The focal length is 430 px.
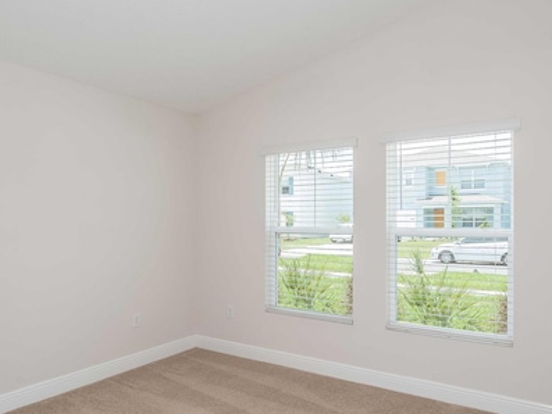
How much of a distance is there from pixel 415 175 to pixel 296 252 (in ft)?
4.21

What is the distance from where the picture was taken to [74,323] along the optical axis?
3.37 m

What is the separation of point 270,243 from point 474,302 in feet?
5.99

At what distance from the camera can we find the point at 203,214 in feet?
14.5

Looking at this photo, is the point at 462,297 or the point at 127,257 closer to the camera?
the point at 462,297

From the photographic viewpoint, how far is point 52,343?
3208 millimetres

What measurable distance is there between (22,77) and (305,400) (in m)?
3.07

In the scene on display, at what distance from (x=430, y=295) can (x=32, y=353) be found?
9.77ft

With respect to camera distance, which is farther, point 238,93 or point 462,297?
point 238,93

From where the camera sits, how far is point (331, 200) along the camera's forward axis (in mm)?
3686

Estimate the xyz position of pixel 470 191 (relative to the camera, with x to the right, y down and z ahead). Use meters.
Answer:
(1.39, -0.11, 3.02)

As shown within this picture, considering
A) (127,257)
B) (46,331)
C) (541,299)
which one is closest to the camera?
(541,299)

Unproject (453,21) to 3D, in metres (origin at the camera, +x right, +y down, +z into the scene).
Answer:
(1.27, -1.31, 3.09)

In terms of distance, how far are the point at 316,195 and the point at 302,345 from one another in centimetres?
134

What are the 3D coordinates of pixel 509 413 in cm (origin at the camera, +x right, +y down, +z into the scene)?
(156, 138, 272)

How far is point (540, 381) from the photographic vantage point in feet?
8.73

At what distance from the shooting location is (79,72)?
3329 millimetres

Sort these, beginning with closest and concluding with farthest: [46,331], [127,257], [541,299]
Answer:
[541,299], [46,331], [127,257]

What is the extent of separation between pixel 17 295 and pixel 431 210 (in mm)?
3059

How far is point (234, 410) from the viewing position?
2.88 m

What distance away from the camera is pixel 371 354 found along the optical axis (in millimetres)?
3324

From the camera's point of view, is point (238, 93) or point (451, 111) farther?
point (238, 93)

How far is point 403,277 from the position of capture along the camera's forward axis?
3295 mm
